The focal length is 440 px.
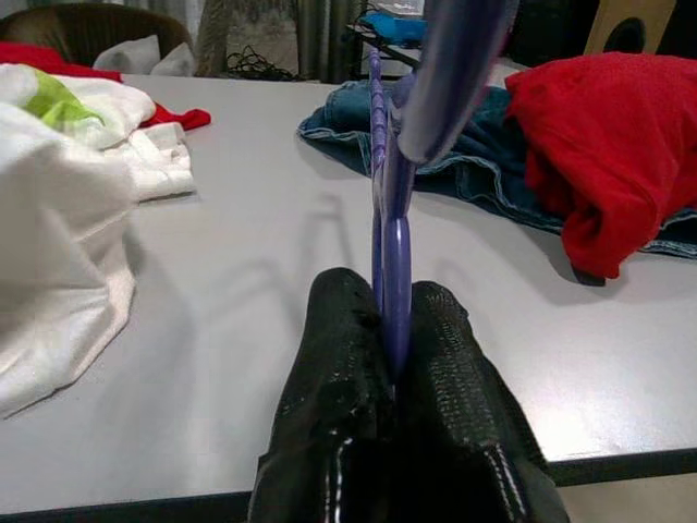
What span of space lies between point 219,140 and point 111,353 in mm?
300

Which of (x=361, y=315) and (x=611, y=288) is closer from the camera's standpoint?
(x=361, y=315)

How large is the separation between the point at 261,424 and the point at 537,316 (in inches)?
5.95

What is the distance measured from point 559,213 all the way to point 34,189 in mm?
311

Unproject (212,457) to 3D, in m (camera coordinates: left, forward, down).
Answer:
(0.045, 0.149, 0.066)

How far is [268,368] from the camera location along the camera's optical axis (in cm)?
18.5

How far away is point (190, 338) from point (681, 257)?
31.9 cm

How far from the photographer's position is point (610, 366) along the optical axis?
0.20m

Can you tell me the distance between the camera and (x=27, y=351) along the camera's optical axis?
0.17 m

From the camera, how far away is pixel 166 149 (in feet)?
1.28

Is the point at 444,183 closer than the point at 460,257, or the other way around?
the point at 460,257

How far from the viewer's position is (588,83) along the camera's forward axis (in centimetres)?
32.0

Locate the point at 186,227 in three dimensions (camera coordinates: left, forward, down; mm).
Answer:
(102, 281, -22)

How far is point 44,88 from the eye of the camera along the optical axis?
34.4 cm

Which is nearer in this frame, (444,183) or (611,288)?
(611,288)

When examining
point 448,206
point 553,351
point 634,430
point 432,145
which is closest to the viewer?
point 432,145

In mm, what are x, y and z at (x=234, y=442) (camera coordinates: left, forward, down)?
(39, 154, 63)

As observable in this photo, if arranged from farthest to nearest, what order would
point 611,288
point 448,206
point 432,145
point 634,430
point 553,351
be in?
point 448,206
point 611,288
point 553,351
point 634,430
point 432,145

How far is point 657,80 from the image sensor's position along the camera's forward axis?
0.31m

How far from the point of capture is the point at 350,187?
0.36 m

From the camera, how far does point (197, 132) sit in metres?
0.46

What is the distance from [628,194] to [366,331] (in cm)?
25.0

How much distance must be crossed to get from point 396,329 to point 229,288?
0.572 feet
